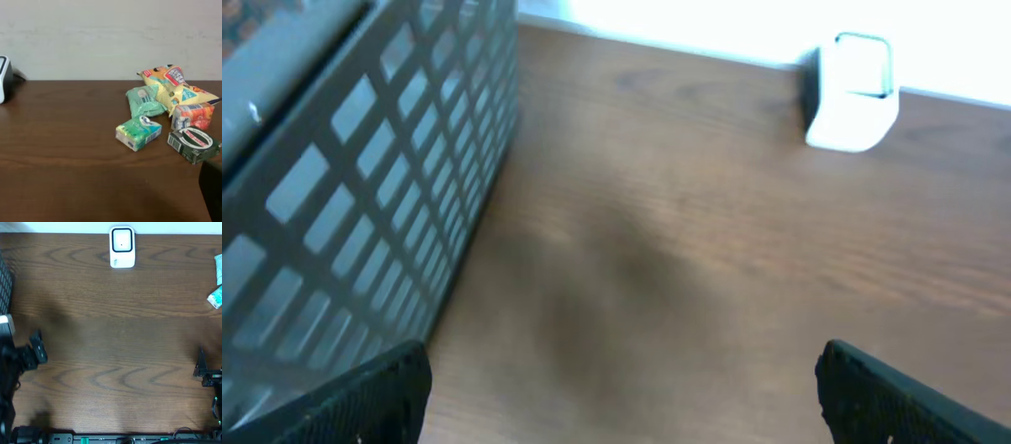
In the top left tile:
From the tips of the fingers, how far forward along the approach axis is the yellow bag at (174, 83)? Answer in a sentence. In the gripper's forward direction, the gap from the tips to the yellow bag at (174, 83) measures 38.1 cm.
Is the tool tip left of the orange packet at (191, 116)? yes
I need to line up with the small green-white box at (138, 133). How far sideways? Answer in a sentence. The off-center distance of the small green-white box at (138, 133) from the gripper centerline is 7.9 cm to the right.
Left of the end effector or right of it, where's the dark green box at (194, 145)? Answer in a sentence. To line up with the dark green box at (194, 145), the gripper must shift right.
